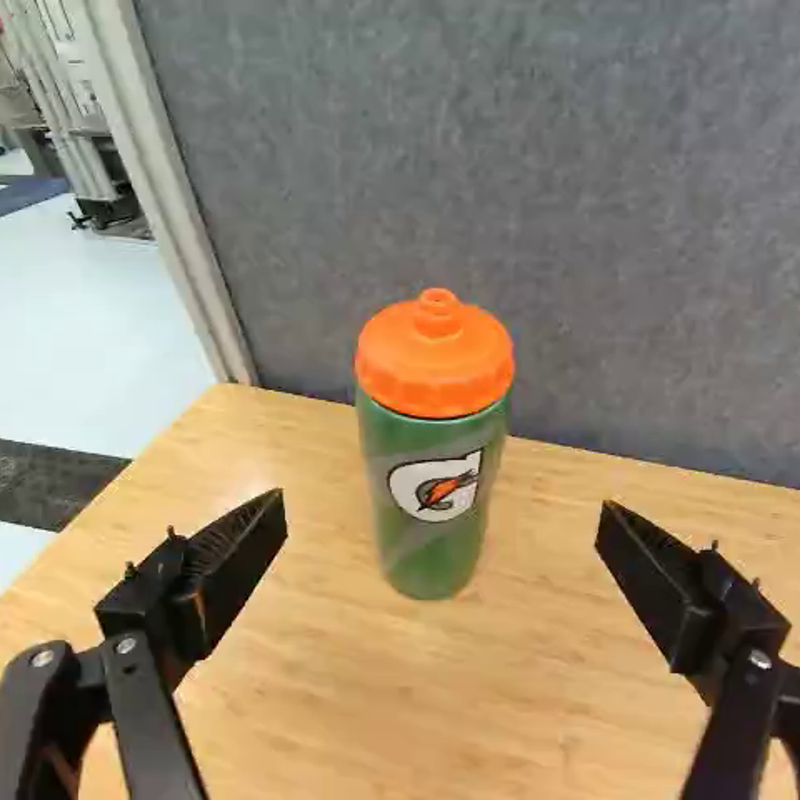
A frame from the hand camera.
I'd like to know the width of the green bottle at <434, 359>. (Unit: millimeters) About 66 millimetres
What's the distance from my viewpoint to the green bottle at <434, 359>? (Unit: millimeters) About 158 millimetres
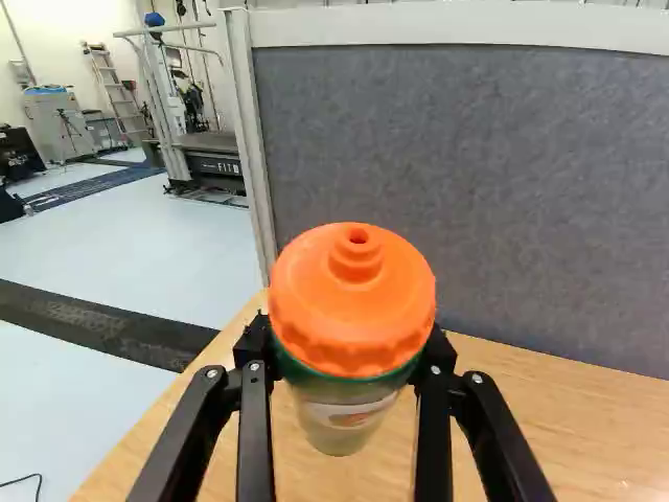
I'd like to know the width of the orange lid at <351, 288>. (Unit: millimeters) About 65 millimetres
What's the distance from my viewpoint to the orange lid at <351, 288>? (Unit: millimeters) About 90 millimetres
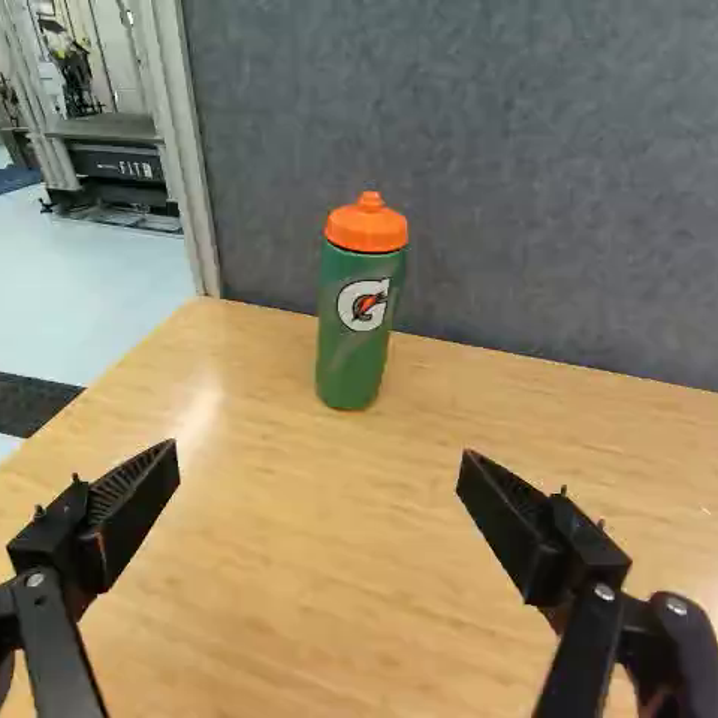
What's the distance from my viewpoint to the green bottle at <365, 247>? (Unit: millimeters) About 284 millimetres
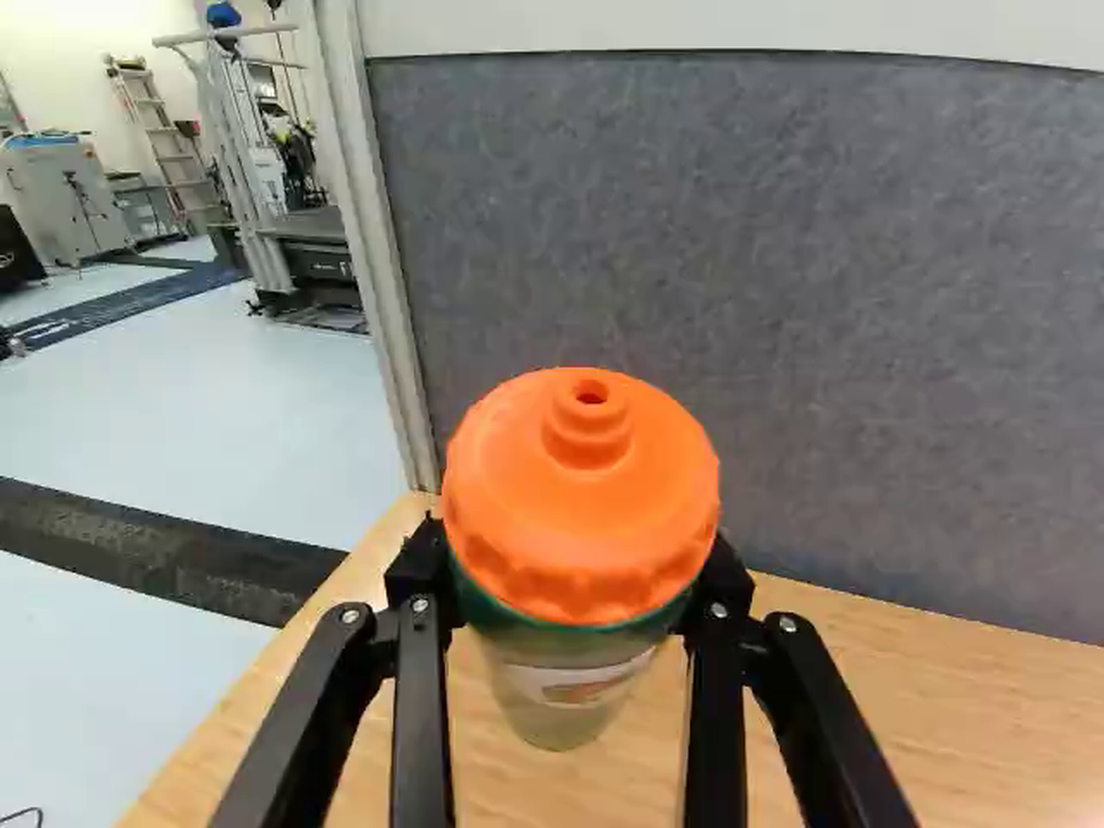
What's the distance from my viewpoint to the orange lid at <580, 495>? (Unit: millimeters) About 88 millimetres
